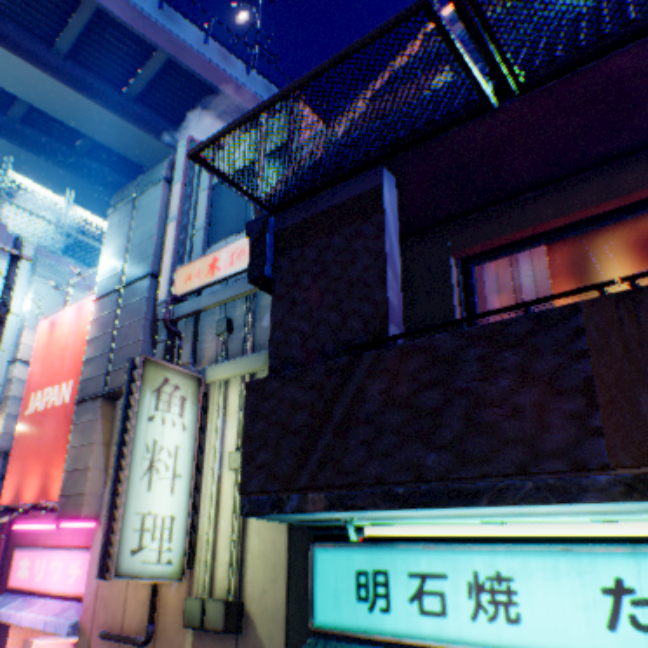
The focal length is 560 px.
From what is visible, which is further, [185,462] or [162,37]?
[162,37]

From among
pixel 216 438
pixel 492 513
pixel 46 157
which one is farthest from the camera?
pixel 46 157

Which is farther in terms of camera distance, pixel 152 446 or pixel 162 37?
pixel 162 37

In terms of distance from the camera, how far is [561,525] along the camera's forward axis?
147 inches

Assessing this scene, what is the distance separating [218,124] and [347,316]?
85.7ft

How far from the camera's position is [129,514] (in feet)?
25.6

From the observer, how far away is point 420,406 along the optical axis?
13.4 ft

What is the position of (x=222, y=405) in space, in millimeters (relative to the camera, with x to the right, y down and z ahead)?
(-1802, 1416, 9449)

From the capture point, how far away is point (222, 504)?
878 cm

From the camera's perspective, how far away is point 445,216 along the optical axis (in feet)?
20.0

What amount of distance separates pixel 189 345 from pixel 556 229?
22.5 ft

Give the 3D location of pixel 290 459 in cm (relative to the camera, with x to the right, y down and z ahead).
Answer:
(-30, 113, 460)

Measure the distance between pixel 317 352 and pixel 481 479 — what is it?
1.85 metres

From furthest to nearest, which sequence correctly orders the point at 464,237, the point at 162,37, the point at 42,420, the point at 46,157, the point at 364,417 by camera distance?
the point at 46,157, the point at 162,37, the point at 42,420, the point at 464,237, the point at 364,417

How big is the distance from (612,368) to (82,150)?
102ft

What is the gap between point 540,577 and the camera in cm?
419

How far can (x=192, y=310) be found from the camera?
34.1 feet

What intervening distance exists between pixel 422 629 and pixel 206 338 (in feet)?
23.1

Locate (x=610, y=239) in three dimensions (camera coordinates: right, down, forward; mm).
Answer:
(2619, -768, 5605)

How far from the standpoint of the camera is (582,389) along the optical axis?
3.52m

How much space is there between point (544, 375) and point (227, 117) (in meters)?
27.2

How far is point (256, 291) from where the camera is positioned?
9642mm

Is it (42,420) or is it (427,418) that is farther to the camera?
(42,420)
